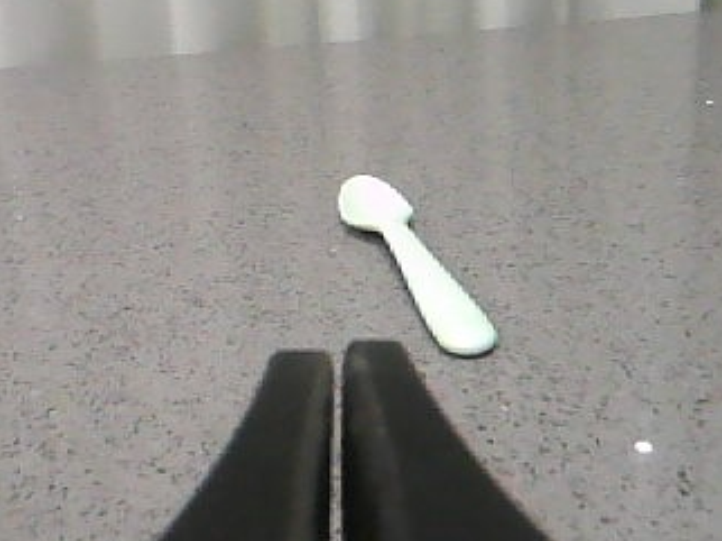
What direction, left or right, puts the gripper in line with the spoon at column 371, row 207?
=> Right
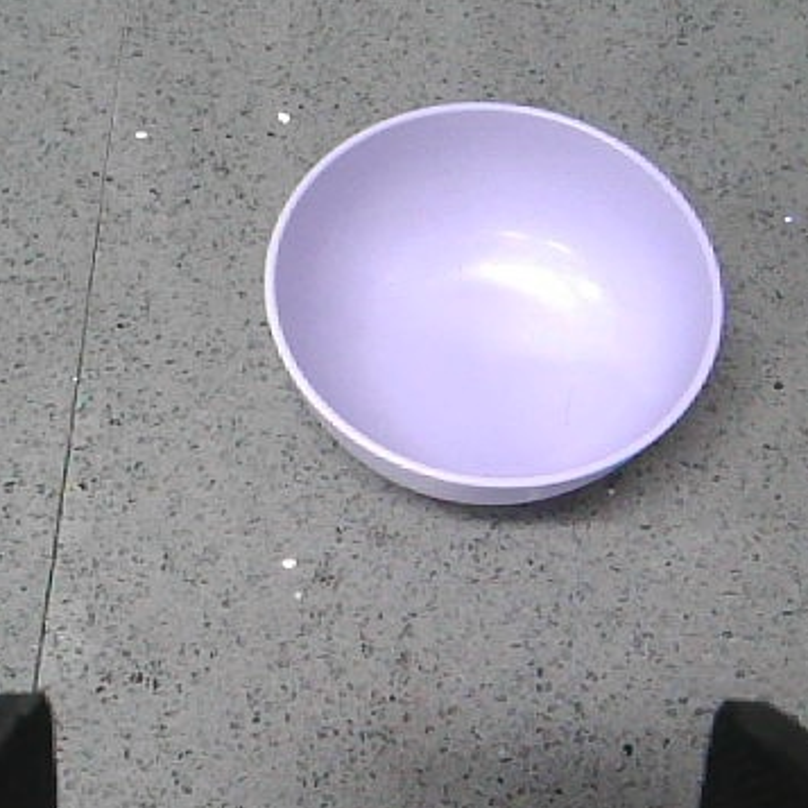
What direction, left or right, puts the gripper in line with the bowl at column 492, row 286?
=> Right
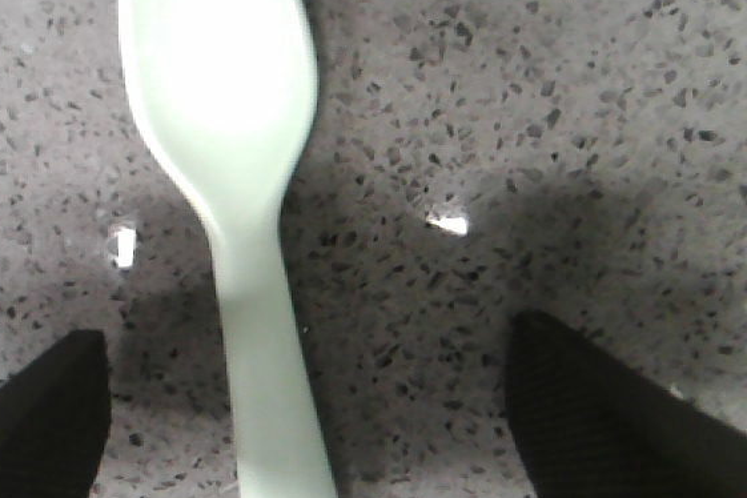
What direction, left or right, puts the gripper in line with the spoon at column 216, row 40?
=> Left
